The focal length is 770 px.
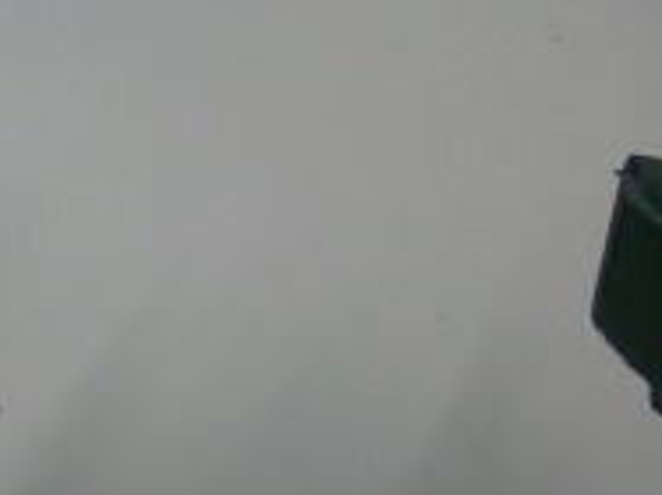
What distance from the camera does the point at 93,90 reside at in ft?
0.842

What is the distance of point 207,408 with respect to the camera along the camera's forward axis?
167mm

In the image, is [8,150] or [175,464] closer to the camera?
[175,464]

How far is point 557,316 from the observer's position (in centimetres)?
17.3

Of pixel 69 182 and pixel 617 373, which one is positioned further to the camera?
pixel 69 182

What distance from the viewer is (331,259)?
0.192m

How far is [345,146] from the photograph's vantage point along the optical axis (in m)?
0.220

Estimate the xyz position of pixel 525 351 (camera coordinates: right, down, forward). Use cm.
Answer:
(4.0, 2.2, 16.8)

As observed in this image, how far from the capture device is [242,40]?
0.264m

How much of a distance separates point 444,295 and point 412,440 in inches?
1.47

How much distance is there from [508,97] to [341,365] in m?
0.100

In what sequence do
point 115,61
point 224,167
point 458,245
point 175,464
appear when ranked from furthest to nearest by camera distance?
point 115,61 > point 224,167 > point 458,245 > point 175,464

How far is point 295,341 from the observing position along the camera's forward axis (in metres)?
0.176

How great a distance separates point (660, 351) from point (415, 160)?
0.408ft

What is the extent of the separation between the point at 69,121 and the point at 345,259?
115mm

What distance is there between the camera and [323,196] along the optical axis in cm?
20.7

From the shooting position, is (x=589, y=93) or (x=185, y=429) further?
(x=589, y=93)

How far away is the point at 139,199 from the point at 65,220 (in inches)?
0.88

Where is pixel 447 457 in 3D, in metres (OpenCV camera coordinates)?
(0.022, 0.041, 0.154)

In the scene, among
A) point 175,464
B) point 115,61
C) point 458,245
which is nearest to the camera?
point 175,464

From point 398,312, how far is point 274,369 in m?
0.031

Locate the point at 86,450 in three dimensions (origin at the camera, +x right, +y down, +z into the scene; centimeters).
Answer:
(-5.3, 4.4, 16.2)

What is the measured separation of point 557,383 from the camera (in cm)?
16.3
